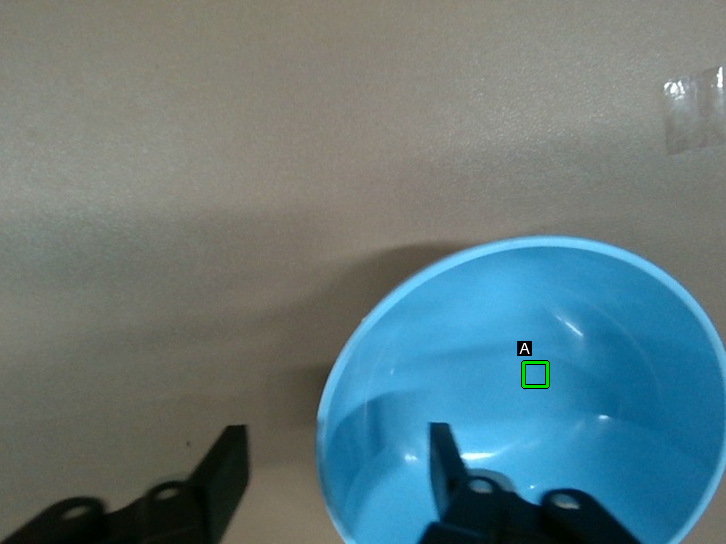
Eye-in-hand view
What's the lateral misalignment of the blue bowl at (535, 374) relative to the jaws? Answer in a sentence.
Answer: Measured sideways from the fingers, the position of the blue bowl at (535, 374) is 0.080 metres to the right.
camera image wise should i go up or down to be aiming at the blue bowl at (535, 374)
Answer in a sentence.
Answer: Judging by the wrist camera, the tool tip reaches alignment with the blue bowl at (535, 374) by moving up.
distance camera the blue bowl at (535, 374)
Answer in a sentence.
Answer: From the viewpoint of this photo, the blue bowl at (535, 374) is 0.182 metres away.
